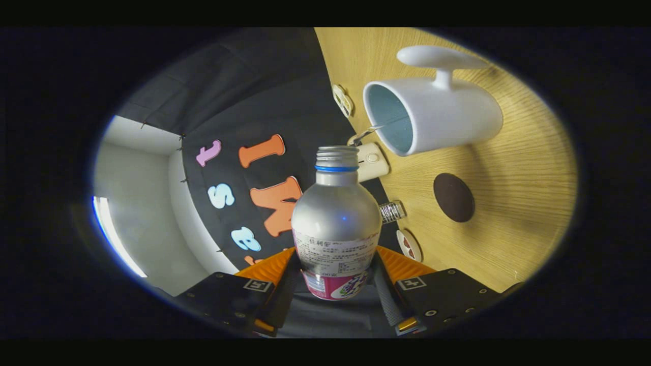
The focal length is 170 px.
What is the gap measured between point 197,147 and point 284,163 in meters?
0.697

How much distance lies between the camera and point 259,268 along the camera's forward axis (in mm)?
100

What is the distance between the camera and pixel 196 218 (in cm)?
116.5

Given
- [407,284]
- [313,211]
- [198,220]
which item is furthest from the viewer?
[198,220]

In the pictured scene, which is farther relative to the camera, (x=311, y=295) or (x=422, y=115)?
(x=311, y=295)

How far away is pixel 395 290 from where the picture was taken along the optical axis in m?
0.071

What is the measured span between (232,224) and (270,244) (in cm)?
29.0

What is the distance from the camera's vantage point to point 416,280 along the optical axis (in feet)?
0.233

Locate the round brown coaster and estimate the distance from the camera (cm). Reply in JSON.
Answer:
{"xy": [453, 197], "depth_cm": 22.0}

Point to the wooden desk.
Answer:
(519,213)

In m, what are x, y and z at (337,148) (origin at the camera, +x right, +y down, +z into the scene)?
(0.005, -0.030, 0.101)

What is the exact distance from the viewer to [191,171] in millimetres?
887

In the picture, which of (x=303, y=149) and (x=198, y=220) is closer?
(x=303, y=149)

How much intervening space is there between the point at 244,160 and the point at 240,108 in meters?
0.373

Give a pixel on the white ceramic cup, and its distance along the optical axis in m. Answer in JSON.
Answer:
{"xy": [438, 119], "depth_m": 0.090}

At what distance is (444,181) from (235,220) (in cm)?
105.2

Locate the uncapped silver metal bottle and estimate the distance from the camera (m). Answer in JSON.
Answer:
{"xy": [335, 224], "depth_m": 0.095}

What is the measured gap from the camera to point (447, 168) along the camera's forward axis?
0.210 metres

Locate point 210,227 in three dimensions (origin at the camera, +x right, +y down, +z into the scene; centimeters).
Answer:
(-85.3, 30.9, 94.5)

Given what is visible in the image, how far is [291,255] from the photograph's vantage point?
12.5 cm

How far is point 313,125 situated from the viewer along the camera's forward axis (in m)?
0.782
